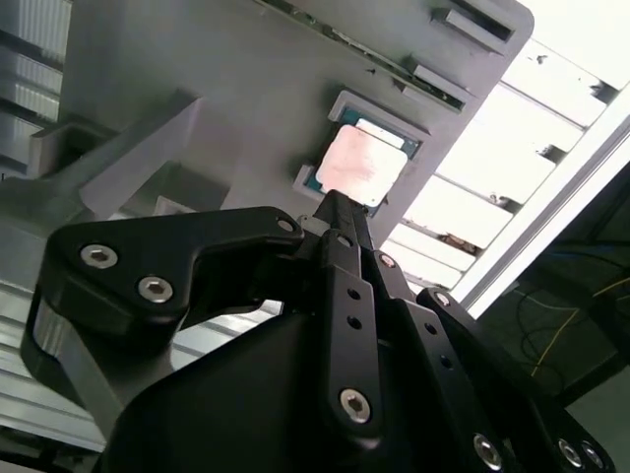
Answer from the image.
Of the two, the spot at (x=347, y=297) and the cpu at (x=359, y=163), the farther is the cpu at (x=359, y=163).
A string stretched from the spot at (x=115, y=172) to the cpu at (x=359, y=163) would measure 12.8cm.
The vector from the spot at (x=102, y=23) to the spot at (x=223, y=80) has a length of 6.8cm.
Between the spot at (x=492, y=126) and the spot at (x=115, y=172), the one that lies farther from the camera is the spot at (x=492, y=126).
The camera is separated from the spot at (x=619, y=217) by 109.4cm.
